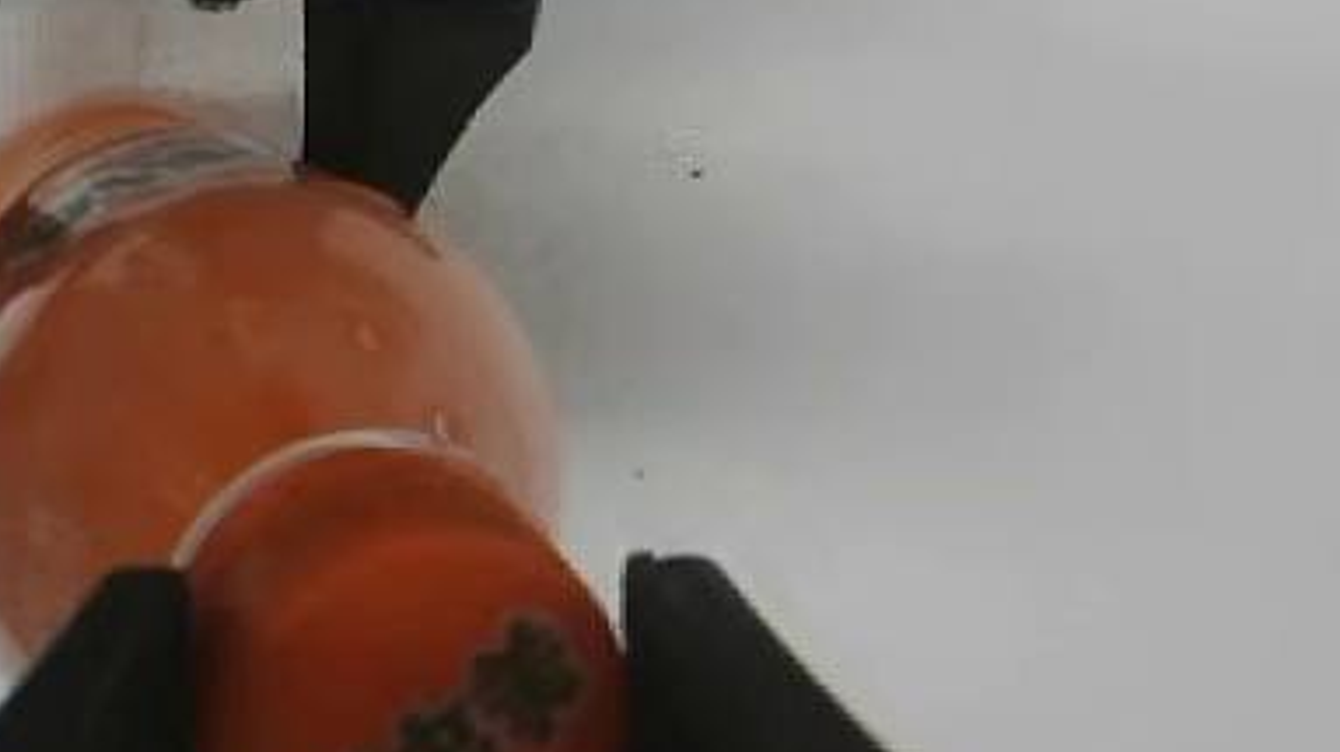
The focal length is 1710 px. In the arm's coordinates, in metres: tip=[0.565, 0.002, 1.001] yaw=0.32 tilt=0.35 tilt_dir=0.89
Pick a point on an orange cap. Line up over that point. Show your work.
Orange cap: at (411, 732)
Spot straight below the gripper: (411, 701)
Error right in the picture ≈ -0.002 m
Error up in the picture ≈ 0.003 m
Picture right, in the arm's axes = (cos(yaw), sin(yaw)) = (cos(0.32), sin(0.32)) = (0.949, 0.315)
Picture up, in the arm's axes = (-sin(yaw), cos(yaw)) = (-0.315, 0.949)
Move = error right × picture right + error up × picture up = -0.002 × (0.949, 0.315) + 0.003 × (-0.315, 0.949) = (-0.003, 0.002) m
Goal = tip + move = (0.565, 0.002) + (-0.003, 0.002) = (0.562, 0.004) m
Length of the move = √((-0.003)² + 0.002²) = 0.004 m
Lined up to begin with (within 0.02 m)? 0.004 < 0.02, so yes
